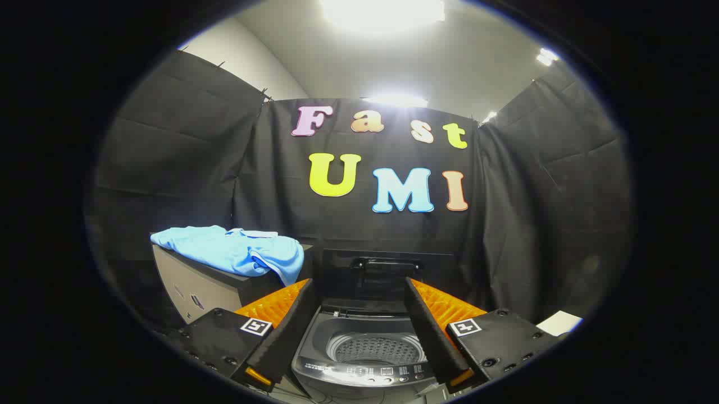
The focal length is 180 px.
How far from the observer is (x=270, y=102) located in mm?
1093

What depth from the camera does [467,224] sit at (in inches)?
39.94

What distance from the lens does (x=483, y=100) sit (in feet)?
6.084

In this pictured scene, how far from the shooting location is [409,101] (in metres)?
2.385

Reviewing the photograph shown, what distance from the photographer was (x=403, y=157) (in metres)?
1.073

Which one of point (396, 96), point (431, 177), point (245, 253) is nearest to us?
point (245, 253)

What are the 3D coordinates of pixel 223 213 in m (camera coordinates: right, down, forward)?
(-0.879, 0.024, 0.893)

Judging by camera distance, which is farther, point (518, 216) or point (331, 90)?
point (331, 90)

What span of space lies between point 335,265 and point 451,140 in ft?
3.990

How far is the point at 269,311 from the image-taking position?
0.087m

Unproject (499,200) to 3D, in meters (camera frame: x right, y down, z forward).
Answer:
(0.801, -0.069, 0.882)

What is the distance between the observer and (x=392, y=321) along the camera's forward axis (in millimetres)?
436

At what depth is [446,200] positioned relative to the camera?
3.344 ft

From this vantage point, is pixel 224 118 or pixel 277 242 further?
pixel 224 118

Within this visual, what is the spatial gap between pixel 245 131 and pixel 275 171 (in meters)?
0.455

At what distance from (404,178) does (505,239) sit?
71.5 centimetres

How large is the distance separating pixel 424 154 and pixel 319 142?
70.0 centimetres
